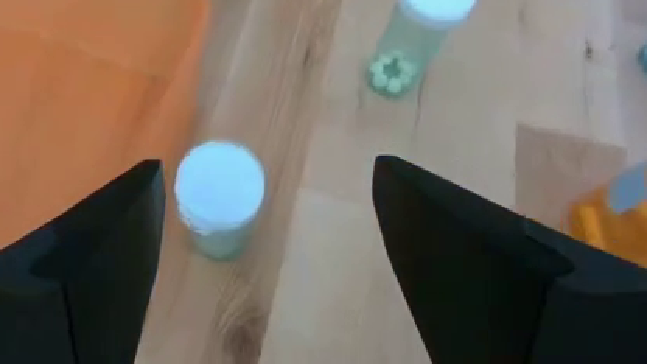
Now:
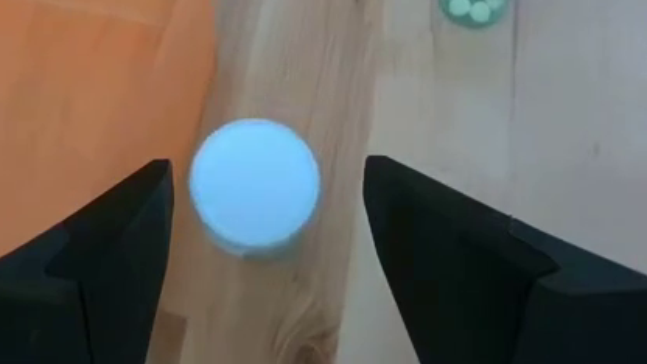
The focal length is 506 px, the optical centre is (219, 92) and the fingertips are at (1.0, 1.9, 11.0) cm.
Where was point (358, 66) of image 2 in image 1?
[301, 114]
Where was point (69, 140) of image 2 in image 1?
[69, 156]
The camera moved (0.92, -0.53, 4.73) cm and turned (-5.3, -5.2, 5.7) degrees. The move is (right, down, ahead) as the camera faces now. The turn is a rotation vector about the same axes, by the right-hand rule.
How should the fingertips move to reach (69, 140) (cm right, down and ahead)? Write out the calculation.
Same point in image 1: (69, 156)
Lens distortion: small
Without the rotation = (69, 156) rotated by (5.3, 5.2, -5.7) degrees = (123, 120)
Shift in x = 123 - 69 = 54 px
Pixels from centre = 123 - 219 = -96 px
Depth = (focal length * move right - pixels from centre * move ahead) / shift = (506 * 0.92 - (-96) * 4.73) / 54 = (465.52 - (-454.08)) / 54 = 919.6 / 54 = 17.0 cm
Right of the camera = (x - centre x) * depth / focal length = (69 - 219) * 17.0 / 506 = -5.0 cm
Down from the camera = (y - centre y) * depth / focal length = (140 - 92) * 17.0 / 506 = 1.6 cm
From the fingertips = (right, down, depth) - fingertips = (-5.0, 1.6, 17.0) - (1.0, 1.9, 11.0) = (-6.0, -0.3, 6.0) cm
Between the fingers? no
